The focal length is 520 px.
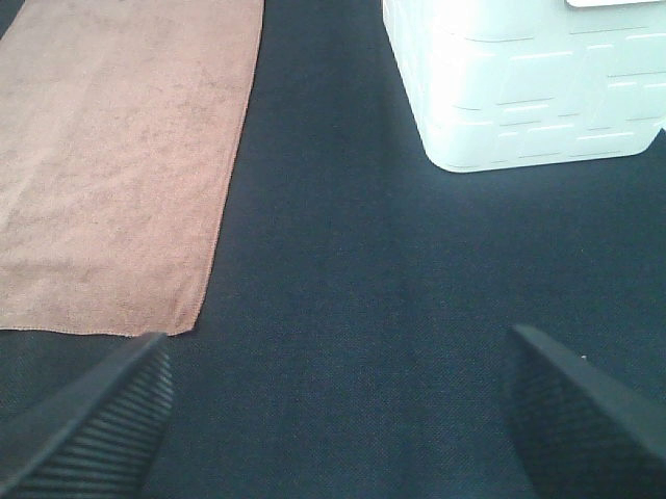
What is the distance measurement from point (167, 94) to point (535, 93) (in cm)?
35.9

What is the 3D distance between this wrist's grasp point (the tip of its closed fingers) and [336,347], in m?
0.26

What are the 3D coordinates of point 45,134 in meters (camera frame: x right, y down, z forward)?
(-0.279, -0.094, 0.509)

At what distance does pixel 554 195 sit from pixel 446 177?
9.2 cm

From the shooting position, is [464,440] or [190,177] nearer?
[464,440]

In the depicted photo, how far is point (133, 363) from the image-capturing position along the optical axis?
0.324 feet

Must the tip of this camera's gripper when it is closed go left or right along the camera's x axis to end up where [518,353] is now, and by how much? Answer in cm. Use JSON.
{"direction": "right", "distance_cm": 3.9}

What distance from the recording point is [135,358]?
0.10m

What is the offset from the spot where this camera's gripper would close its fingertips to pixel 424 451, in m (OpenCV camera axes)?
(0.057, 0.107, 0.208)

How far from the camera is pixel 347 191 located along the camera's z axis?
0.46 meters

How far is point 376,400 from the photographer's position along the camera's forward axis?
349 mm

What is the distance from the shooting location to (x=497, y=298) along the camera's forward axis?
0.39 m

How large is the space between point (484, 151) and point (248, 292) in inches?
9.23

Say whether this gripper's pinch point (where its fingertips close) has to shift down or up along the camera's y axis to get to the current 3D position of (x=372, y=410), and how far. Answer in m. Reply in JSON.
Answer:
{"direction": "down", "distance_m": 0.087}

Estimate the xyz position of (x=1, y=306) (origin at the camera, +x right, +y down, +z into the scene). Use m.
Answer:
(-0.250, 0.056, 0.397)

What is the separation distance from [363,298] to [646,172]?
0.942ft

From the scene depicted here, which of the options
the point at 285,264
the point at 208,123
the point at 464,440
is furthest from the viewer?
the point at 208,123

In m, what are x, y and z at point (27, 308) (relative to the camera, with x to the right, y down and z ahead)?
(-0.230, 0.058, 0.396)

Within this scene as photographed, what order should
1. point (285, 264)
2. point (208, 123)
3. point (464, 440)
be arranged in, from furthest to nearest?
1. point (208, 123)
2. point (285, 264)
3. point (464, 440)

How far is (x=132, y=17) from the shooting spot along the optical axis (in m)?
0.63

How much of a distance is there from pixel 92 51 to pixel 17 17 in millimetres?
133

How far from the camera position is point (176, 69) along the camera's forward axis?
570mm

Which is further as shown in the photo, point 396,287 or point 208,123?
point 208,123

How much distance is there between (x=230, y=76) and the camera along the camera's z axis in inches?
22.11

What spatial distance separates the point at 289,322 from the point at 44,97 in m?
0.37

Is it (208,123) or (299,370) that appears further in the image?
(208,123)

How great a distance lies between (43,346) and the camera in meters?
0.38
